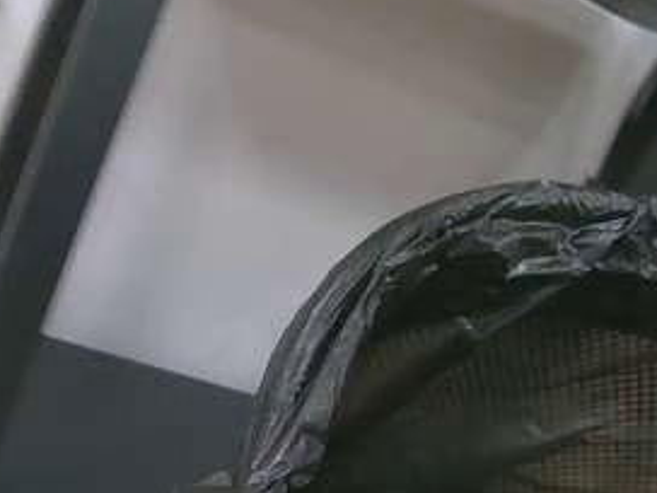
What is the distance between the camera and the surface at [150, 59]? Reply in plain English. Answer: The depth is 82.6 cm.
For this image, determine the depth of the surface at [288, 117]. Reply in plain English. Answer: 88.9 cm, roughly.
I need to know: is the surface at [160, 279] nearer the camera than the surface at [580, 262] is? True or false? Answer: False
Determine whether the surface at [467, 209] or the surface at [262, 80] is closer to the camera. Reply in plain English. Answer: The surface at [467, 209] sits closer.
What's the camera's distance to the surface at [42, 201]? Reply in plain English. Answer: Approximately 54.4 cm.
